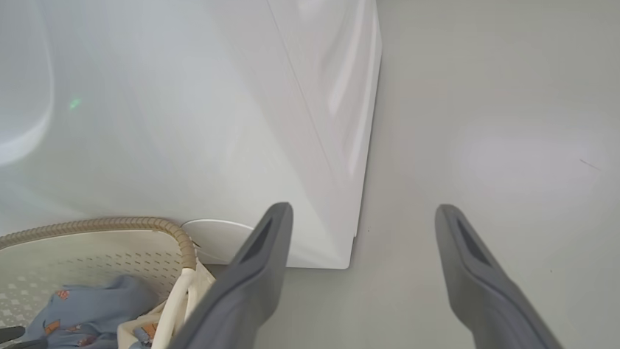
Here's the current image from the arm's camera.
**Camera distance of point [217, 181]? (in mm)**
292 mm.

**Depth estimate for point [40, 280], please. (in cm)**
43.7 cm.

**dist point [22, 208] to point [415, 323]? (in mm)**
425 mm.

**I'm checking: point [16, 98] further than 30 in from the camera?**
No.

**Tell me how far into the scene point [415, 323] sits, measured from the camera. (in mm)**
358 mm.

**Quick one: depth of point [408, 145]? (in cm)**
51.1 cm.

